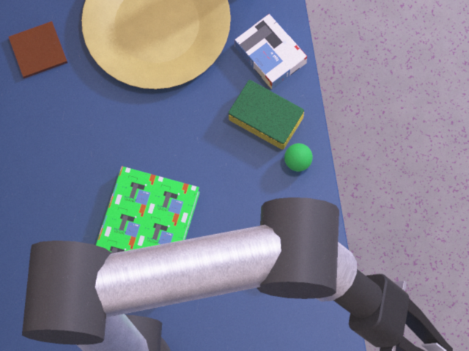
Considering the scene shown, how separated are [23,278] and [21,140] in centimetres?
22.1

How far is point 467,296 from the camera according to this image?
9.846ft

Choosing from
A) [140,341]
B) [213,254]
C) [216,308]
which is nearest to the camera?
[213,254]

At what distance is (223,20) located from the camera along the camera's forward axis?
2.16 metres

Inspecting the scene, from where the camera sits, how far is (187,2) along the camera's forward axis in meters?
2.18

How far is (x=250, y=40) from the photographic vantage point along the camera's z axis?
7.000 feet

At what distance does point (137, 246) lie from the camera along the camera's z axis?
2043 millimetres

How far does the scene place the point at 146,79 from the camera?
2132 mm

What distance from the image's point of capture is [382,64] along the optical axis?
3163 millimetres

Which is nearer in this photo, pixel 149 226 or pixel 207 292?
pixel 207 292

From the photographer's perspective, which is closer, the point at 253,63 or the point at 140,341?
the point at 140,341

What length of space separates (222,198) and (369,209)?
3.361 feet

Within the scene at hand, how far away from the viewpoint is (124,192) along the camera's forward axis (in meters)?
2.07

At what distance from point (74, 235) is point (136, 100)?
0.24 metres

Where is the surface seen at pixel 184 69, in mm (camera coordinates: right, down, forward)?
(-78, -166, 2139)

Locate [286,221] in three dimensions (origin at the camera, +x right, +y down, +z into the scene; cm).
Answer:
(5.8, 5.2, 154.7)

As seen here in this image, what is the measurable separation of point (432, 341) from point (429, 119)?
141.2 cm

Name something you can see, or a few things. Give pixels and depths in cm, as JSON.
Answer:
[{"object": "box", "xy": [270, 51], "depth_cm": 212.8}, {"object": "sponge", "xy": [266, 114], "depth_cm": 209.3}]
